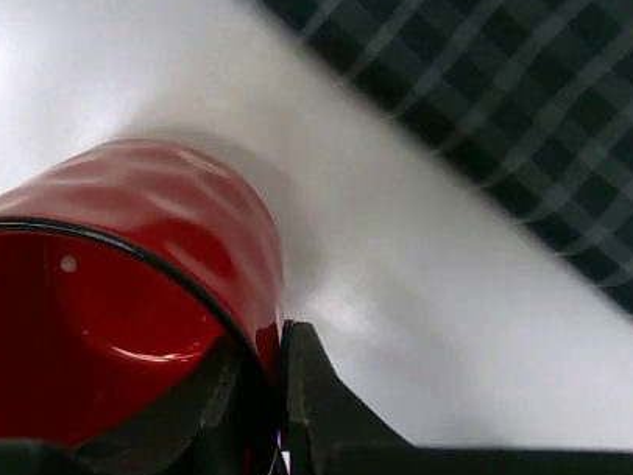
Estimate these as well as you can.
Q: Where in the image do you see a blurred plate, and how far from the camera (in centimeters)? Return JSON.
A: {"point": null, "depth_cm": null}
Q: Find the table. Give the pixel, then the depth in centimeters. Return JSON.
A: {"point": [16, 13], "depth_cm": 19.0}
Q: Find the mat. Give the pixel, then the depth in centimeters. Return JSON.
A: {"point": [515, 59], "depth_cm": 17.6}
